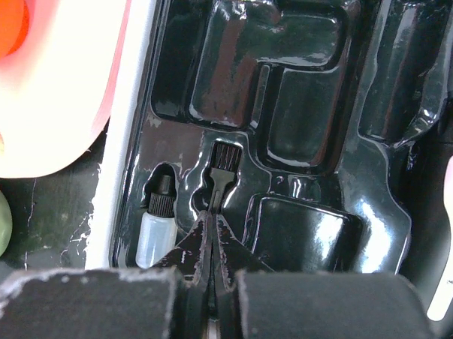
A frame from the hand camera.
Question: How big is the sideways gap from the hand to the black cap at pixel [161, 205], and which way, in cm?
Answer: Probably 2.7 cm left.

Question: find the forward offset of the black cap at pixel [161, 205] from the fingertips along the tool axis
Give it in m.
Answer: 0.012 m ahead.

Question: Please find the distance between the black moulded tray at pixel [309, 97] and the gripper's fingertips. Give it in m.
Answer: About 0.091 m.

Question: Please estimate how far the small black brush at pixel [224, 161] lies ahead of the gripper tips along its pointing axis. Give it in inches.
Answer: About 0.9 in.

